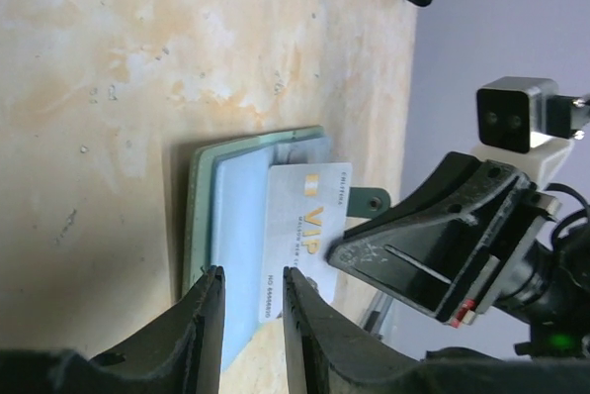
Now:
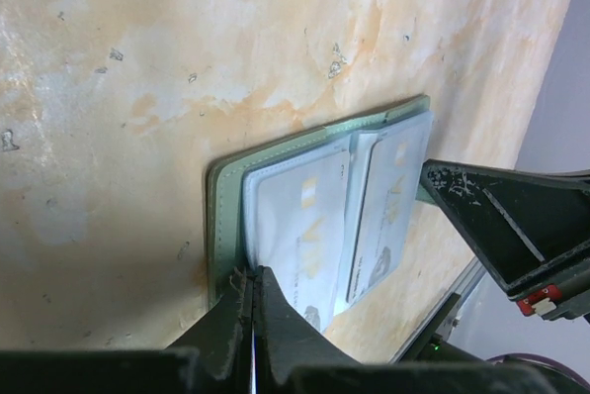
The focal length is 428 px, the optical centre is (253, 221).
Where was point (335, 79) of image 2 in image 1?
[278, 96]
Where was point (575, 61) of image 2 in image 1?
[425, 117]
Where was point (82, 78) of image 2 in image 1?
[149, 61]
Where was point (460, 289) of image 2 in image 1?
[378, 308]
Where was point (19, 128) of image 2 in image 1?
[117, 86]
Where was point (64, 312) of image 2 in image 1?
[130, 234]
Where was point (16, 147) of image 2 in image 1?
[115, 98]
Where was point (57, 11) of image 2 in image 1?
[140, 16]
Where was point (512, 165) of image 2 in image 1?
[398, 197]
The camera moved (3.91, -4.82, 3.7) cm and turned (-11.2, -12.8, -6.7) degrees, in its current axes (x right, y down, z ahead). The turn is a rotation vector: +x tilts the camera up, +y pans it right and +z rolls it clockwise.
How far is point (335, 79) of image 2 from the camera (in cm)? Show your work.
Same point in image 1: (278, 96)
Lens distortion: small
Corrected for the turn = (278, 96) rotated by (11.2, 12.8, 6.7) degrees = (405, 0)
Shift in y = 0 − 79 = -79 px
Pixels from centre = 0 − 221 = -221 px
Depth = (focal length × move down − pixels from centre × move ahead) / shift = (428 × (-4.82) − (-221) × 3.7) / (-79) = (-2062.96 − (-817.7)) / (-79) = -1245.26 / (-79) = 15.8 cm
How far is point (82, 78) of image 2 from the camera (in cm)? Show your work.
Same point in image 1: (149, 61)
Lens distortion: small
Corrected for the turn = (149, 61) rotated by (11.2, 12.8, 6.7) degrees = (267, -44)
Shift in x = 267 − 82 = 185 px
Pixels from centre = 267 − 253 = 14 px
Depth = (focal length × move right − pixels from centre × move ahead) / shift = (428 × 3.91 − 14 × 3.7) / 185 = (1673.48 − 51.8) / 185 = 1621.68 / 185 = 8.8 cm
